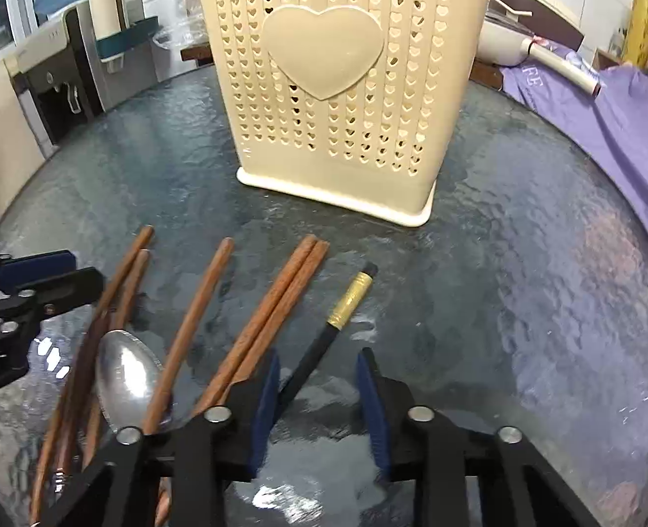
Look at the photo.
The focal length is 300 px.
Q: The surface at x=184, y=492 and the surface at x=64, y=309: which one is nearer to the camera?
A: The surface at x=184, y=492.
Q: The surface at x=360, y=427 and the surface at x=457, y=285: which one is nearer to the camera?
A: The surface at x=360, y=427.
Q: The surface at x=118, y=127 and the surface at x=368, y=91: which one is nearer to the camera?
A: The surface at x=368, y=91.
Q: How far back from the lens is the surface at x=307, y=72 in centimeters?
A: Roughly 12.5 cm.
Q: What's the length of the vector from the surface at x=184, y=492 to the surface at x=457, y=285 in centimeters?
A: Roughly 15.5 cm.
